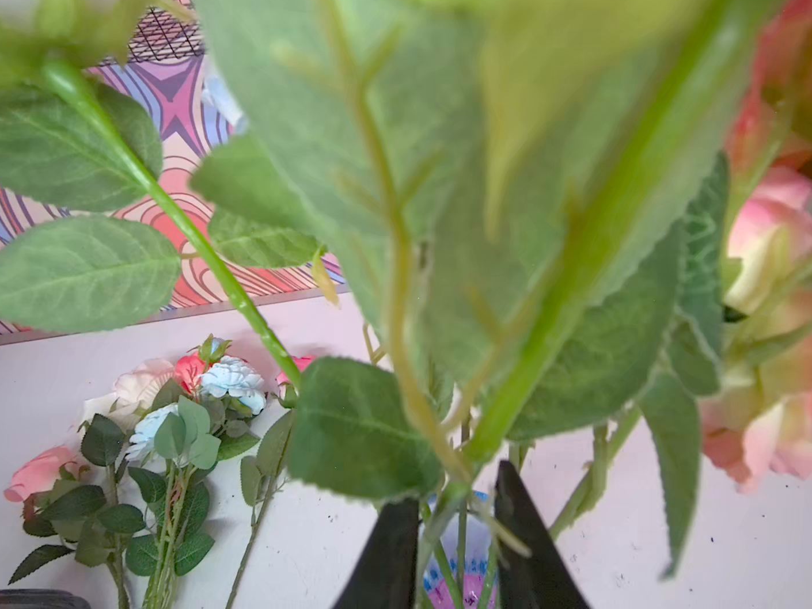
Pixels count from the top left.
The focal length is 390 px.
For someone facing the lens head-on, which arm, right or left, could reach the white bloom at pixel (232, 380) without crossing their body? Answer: Right.
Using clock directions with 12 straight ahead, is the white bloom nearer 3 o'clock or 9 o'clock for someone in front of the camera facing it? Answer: 3 o'clock.
